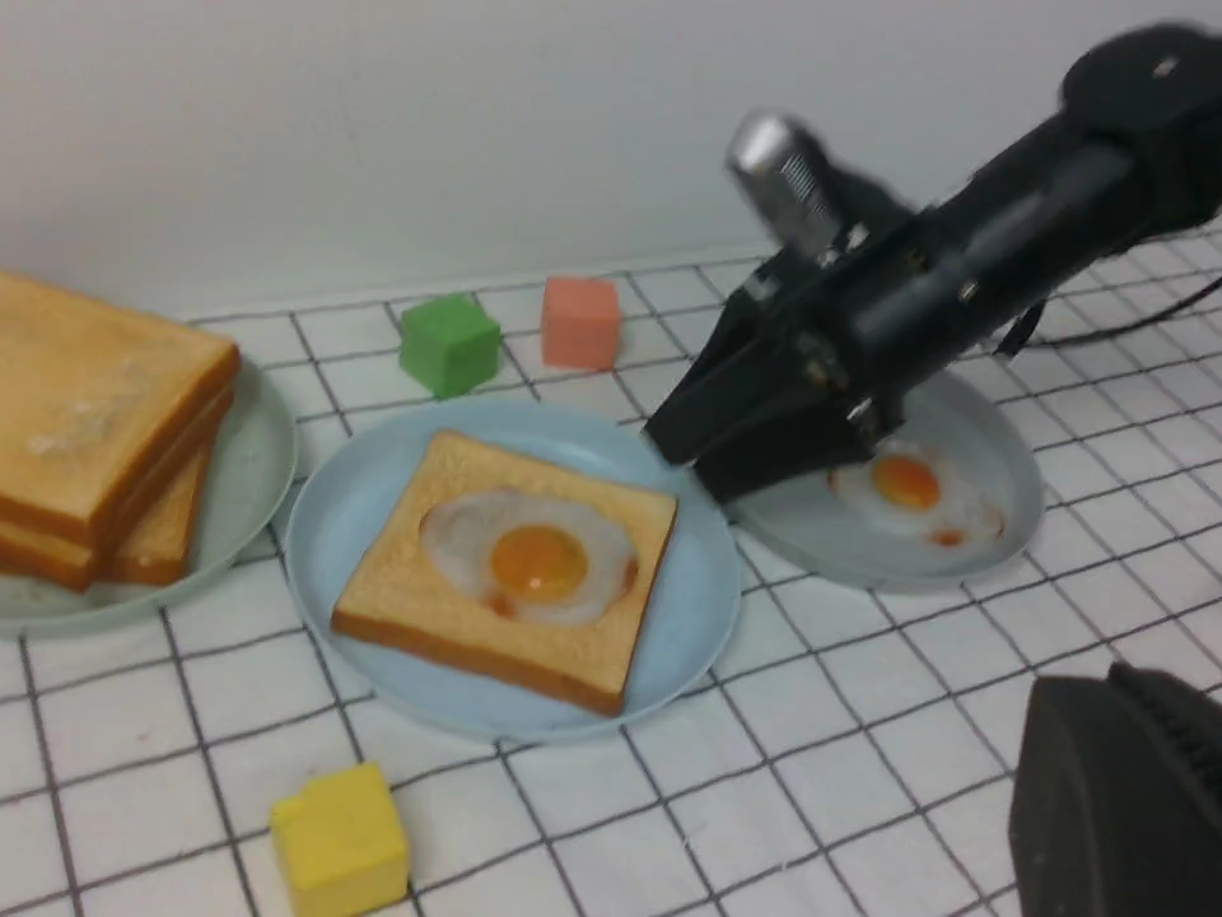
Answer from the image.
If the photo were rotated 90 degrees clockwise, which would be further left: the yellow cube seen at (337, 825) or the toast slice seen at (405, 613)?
the yellow cube
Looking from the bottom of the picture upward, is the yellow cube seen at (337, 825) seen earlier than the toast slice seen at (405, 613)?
yes
